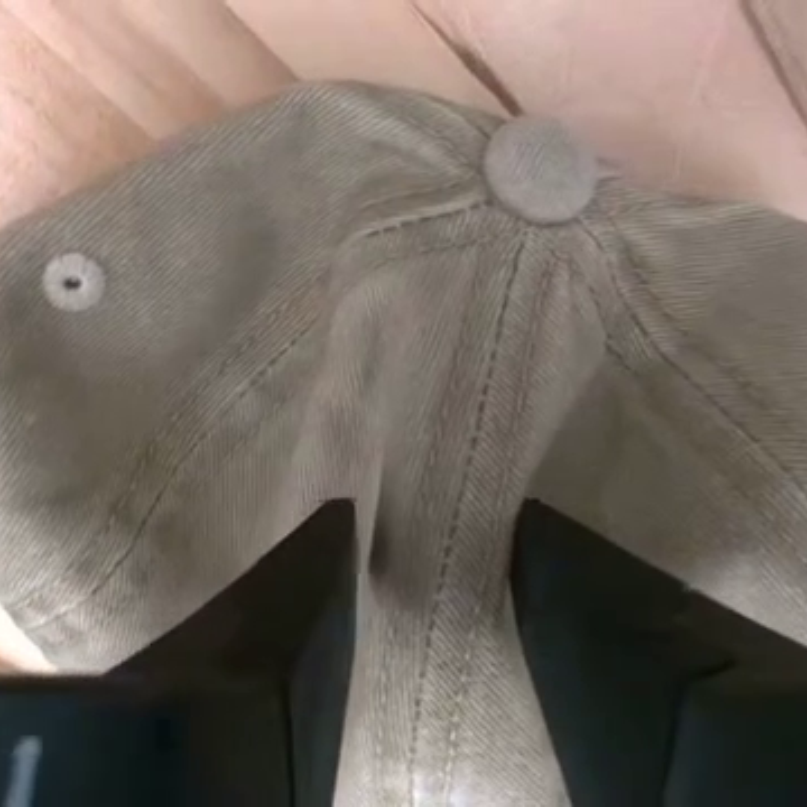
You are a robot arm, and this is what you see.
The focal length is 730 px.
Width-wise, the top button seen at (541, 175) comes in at 16 mm.
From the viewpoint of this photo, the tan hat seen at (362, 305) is 109 mm away.
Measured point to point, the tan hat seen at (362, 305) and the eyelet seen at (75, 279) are 43 mm apart.
